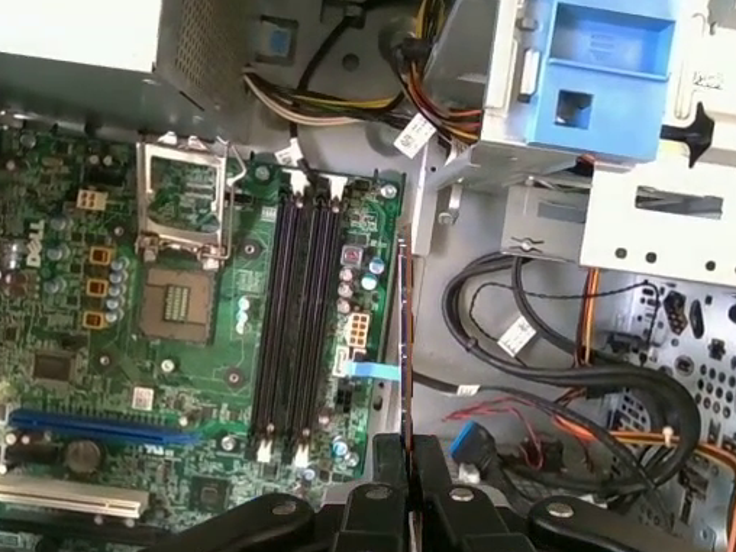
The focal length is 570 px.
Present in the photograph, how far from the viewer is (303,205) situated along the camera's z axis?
1.051 feet

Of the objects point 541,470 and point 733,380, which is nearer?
point 733,380

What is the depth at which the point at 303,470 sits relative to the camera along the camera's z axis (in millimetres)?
337

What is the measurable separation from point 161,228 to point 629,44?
245 mm

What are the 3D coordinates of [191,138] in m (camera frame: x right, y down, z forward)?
(-0.090, -0.070, 0.291)

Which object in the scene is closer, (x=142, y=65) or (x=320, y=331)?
(x=142, y=65)

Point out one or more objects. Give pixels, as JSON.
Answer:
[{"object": "ram", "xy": [406, 344]}]

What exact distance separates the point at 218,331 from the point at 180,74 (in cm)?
16.5

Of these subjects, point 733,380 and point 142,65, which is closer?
point 142,65

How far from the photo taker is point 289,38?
1.078ft

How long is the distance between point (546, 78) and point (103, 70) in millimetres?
141

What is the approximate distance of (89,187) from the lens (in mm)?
321

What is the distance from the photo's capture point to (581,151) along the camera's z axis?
0.582 feet

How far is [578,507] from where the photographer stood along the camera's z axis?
109mm

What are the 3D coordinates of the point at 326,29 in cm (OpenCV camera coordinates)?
(-2.4, -14.2, 32.9)

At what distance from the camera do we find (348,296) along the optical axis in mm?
318

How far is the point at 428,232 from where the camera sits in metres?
0.333

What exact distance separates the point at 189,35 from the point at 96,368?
20.9cm
